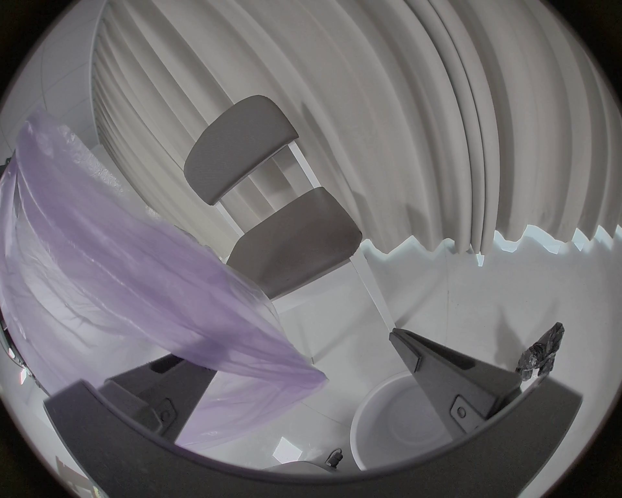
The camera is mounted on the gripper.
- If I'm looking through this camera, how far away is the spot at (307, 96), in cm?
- About 37.5 cm
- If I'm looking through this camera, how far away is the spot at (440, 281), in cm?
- About 51.7 cm
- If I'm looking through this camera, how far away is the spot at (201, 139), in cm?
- About 42.9 cm
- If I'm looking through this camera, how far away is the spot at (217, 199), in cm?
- About 54.2 cm
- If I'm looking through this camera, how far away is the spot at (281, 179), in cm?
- About 74.3 cm
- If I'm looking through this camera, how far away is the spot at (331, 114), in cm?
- About 40.5 cm
